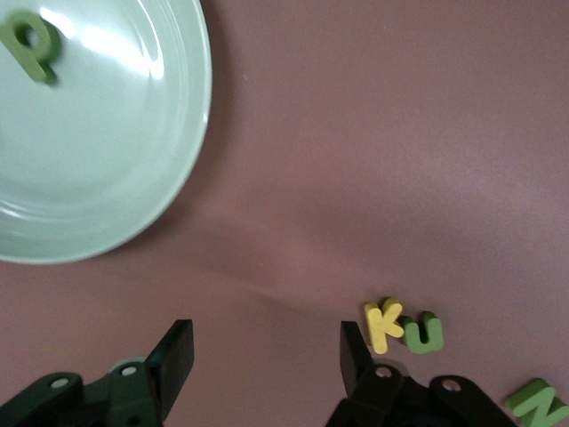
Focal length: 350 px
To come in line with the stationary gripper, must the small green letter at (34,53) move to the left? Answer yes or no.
No.
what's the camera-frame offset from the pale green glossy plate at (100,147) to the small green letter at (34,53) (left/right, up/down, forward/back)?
Left: 25 mm, up: 45 mm and back: 17 mm.
